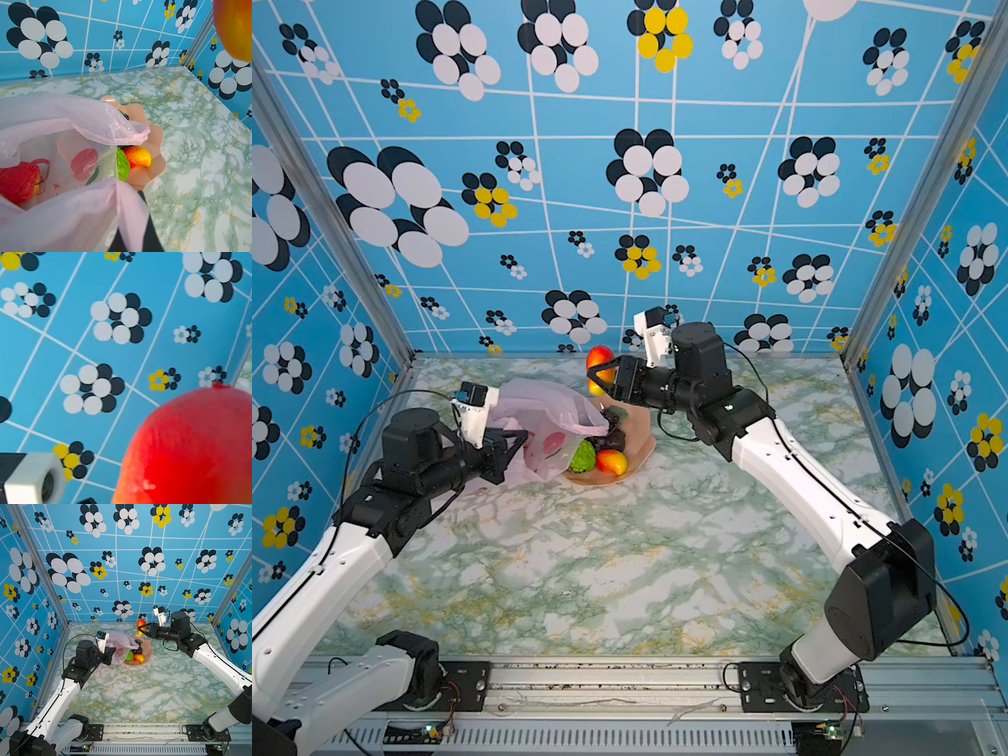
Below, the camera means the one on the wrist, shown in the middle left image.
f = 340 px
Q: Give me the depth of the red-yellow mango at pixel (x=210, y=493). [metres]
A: 0.067m
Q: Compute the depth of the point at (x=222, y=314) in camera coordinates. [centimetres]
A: 73.2cm
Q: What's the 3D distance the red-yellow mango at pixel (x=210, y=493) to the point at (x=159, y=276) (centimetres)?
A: 65.4cm
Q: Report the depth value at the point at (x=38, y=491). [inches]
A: 9.0in
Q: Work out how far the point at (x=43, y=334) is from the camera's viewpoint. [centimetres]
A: 65.1cm
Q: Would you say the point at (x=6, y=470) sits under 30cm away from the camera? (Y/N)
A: Y
